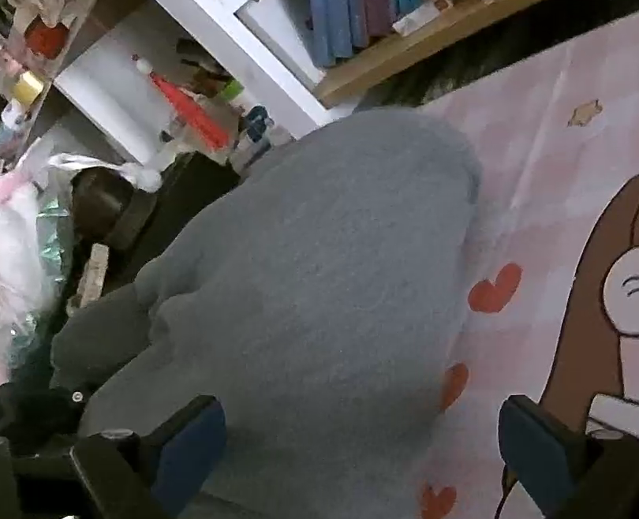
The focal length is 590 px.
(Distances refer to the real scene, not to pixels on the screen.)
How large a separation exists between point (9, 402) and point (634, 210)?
0.843 feet

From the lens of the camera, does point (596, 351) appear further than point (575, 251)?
No

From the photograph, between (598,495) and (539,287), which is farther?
(539,287)

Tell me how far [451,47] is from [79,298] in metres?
0.511

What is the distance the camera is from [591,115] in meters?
0.253

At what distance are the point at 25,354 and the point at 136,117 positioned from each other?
1.364ft

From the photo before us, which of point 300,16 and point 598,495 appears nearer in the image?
point 598,495

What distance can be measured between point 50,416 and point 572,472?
0.697ft

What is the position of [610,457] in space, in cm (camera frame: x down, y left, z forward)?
(3.1, -4.5, 7.9)

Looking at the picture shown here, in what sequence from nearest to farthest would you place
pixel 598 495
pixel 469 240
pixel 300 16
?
pixel 598 495
pixel 469 240
pixel 300 16

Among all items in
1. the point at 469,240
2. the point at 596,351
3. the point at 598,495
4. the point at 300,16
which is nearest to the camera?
the point at 598,495

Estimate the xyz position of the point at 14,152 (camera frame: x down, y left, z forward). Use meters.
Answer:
(-0.209, 0.602, 1.035)

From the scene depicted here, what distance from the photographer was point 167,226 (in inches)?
26.25

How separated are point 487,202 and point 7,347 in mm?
574

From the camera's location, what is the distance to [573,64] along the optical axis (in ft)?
0.983

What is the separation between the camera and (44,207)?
615 mm

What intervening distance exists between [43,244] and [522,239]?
21.58 inches

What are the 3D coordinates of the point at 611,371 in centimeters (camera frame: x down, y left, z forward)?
(3.3, -8.4, 15.4)

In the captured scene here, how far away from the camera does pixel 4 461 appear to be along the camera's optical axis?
7.6 centimetres

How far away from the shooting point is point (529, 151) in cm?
27.3

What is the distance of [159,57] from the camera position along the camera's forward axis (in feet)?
2.960

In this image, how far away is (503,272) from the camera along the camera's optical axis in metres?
0.225

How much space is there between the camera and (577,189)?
22.4 centimetres
